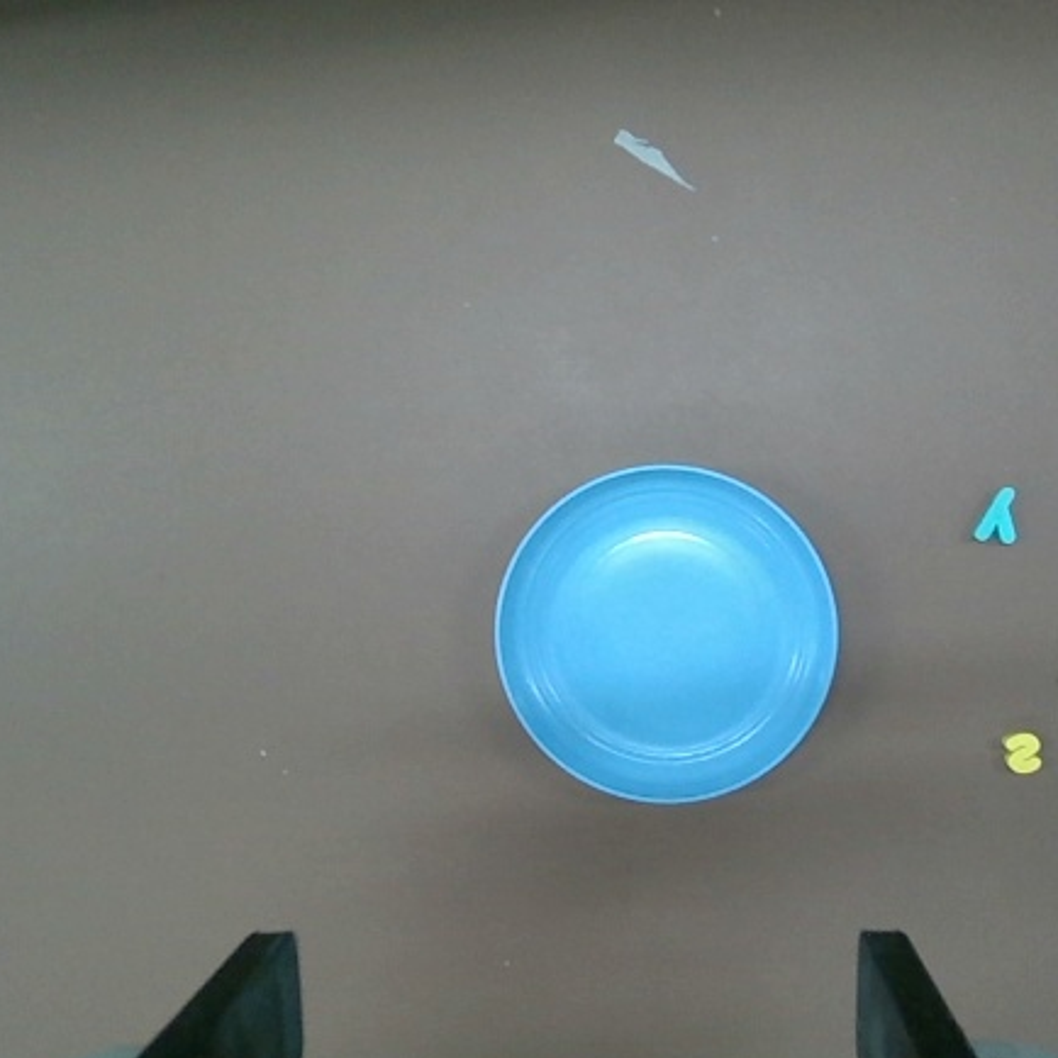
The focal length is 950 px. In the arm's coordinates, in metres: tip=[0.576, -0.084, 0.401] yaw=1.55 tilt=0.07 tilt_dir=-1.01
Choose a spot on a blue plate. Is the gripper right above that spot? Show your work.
Blue plate: at (664, 632)
Spot straight below the gripper: (664, 614)
Gap right in the image ≈ 0.000 m
Gap up in the image ≈ -0.011 m
Image right, in the arm's axes = (cos(yaw), sin(yaw)) = (cos(1.55), sin(1.55)) = (0.021, 1.000)
Image up, in the arm's axes = (-sin(yaw), cos(yaw)) = (-1.000, 0.021)
Move = gap right × image right + gap up × image up = 0.000 × (0.021, 1.000) + (-0.011) × (-1.000, 0.021) = (0.011, 0.000) m
New position = tip + move = (0.576, -0.084) + (0.011, 0.000) = (0.587, -0.084) m
Distance to move = √(0.011² + 0.000²) = 0.011 m
Lined up (within 0.02 m)? 0.011 < 0.02, so yes
